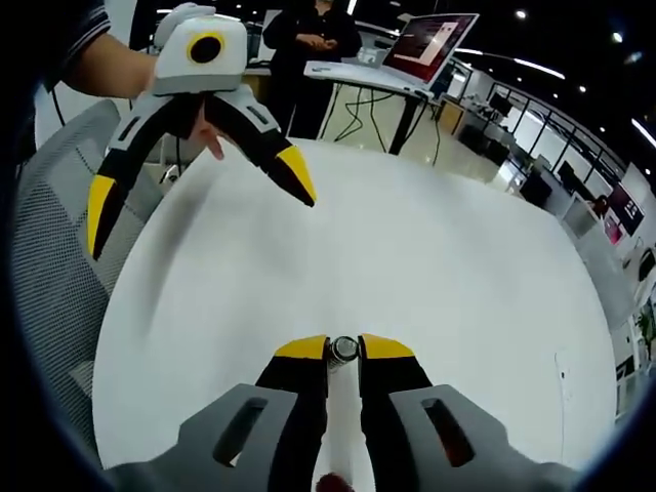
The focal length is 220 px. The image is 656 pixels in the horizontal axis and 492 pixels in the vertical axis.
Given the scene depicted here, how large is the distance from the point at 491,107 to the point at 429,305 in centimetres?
505.3

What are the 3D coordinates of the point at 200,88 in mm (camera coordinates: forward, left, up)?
(112, 107, 121)

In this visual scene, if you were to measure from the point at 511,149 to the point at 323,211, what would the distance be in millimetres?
5456

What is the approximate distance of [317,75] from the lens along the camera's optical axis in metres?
0.31

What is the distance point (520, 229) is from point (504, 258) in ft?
0.57

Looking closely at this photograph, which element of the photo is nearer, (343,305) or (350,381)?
(350,381)

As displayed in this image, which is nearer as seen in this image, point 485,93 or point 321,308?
point 321,308

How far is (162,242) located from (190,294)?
79mm

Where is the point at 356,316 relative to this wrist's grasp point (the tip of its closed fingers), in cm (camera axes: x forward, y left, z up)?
(4.8, -1.2, 0.1)

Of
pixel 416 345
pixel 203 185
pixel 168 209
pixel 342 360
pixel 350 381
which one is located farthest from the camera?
pixel 203 185

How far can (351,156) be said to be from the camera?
0.37 metres

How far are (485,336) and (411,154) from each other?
277.6cm

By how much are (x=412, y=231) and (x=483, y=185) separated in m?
0.36

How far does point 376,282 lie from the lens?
7.91 inches

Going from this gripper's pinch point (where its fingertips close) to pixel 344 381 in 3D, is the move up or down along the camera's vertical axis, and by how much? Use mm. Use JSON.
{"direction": "down", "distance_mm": 38}

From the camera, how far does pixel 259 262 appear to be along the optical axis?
0.19 m

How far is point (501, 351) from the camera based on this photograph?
0.17 m

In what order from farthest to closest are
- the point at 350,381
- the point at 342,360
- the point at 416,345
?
1. the point at 416,345
2. the point at 350,381
3. the point at 342,360

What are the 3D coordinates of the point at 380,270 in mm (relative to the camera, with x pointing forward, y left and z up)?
(211, -44, -26)

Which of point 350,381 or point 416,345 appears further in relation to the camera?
point 416,345

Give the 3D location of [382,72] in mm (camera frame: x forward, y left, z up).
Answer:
(458, -129, 479)

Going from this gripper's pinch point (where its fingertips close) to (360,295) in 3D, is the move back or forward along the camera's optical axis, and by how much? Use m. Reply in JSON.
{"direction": "forward", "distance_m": 0.062}

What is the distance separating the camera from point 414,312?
0.18 m

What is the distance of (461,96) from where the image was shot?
3.68 meters

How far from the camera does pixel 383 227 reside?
25.7 cm

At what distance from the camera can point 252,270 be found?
0.601 ft

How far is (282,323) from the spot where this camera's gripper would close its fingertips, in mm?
56
